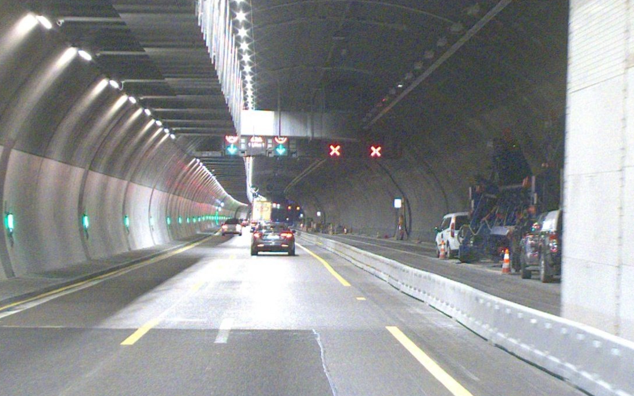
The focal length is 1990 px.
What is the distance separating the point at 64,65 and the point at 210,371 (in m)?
25.6

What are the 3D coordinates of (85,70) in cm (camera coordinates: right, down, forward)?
(-552, -302, 4760)

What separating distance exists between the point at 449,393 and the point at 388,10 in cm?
4783

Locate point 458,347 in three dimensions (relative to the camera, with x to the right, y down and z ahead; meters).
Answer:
(1.66, 1.74, 23.25)

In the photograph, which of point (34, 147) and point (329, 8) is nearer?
point (34, 147)

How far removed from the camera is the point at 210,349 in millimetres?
22490

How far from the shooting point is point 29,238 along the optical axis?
47110mm

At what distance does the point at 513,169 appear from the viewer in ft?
242

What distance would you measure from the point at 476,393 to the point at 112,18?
75.3 feet

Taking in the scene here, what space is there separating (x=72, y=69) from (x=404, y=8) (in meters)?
18.7

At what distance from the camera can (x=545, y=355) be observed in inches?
825

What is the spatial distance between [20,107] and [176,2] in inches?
302

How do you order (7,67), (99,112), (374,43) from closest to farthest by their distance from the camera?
(7,67)
(99,112)
(374,43)

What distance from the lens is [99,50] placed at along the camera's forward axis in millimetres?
44825

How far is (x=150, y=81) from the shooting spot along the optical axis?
5734cm

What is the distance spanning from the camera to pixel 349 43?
75.6m

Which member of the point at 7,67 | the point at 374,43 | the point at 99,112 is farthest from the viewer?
the point at 374,43

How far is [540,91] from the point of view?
66.9 m

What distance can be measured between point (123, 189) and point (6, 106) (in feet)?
111

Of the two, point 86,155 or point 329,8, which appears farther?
point 329,8

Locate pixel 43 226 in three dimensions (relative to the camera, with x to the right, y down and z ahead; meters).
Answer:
(-6.92, 0.70, 50.29)

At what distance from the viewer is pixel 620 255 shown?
71.9 feet

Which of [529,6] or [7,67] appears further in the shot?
[529,6]
